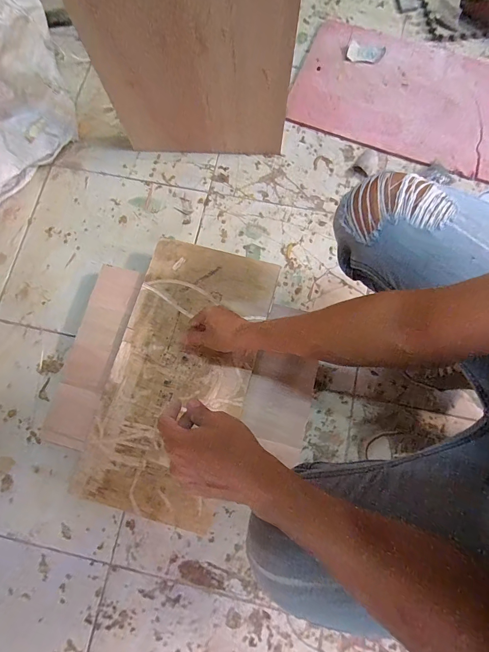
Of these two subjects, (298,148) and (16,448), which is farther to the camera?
(298,148)

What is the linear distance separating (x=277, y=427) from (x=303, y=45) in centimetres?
94.4

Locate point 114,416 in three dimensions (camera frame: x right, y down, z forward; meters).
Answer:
(-0.241, 0.168, 0.592)

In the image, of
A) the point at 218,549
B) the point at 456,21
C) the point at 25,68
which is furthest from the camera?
the point at 456,21

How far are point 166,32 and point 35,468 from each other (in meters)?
0.823

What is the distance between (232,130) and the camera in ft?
2.340

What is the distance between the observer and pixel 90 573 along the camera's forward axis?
59.0 centimetres

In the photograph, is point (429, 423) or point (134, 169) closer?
point (429, 423)

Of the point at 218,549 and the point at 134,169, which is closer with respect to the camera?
the point at 218,549

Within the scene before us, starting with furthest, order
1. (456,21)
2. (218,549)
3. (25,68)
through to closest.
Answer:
(456,21)
(25,68)
(218,549)

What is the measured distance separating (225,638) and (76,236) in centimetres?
85.6

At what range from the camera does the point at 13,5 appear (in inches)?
28.63

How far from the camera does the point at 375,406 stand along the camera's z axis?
0.647 meters

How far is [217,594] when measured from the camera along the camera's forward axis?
58.0 centimetres

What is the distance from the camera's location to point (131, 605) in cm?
58.0

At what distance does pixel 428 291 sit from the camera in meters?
0.338

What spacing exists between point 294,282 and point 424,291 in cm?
37.9

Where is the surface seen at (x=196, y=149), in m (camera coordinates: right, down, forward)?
(-0.114, -0.422, 0.761)

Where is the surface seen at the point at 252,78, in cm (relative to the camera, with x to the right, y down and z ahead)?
(1.4, -46.6, 60.0)

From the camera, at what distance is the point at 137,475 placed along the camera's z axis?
1.851 ft

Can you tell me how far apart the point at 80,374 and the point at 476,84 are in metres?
1.143

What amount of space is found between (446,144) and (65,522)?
1167 mm

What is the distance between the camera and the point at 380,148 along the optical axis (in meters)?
0.755
